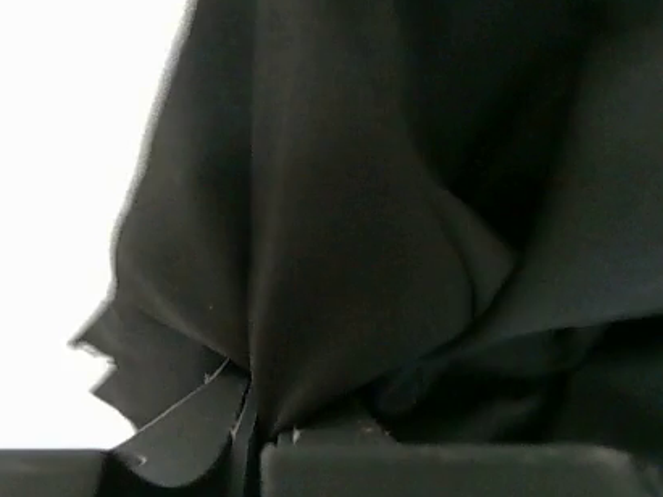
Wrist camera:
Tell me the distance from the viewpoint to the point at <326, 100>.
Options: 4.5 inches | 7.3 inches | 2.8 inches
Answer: 4.5 inches
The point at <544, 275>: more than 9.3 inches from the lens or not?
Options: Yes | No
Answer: No
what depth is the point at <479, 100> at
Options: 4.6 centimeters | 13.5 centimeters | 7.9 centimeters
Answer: 13.5 centimeters
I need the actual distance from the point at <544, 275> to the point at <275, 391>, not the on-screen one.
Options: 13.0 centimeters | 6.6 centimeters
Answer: 6.6 centimeters
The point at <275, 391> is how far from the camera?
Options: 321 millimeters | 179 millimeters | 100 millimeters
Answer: 100 millimeters
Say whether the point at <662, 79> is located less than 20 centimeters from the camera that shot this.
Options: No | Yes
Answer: Yes
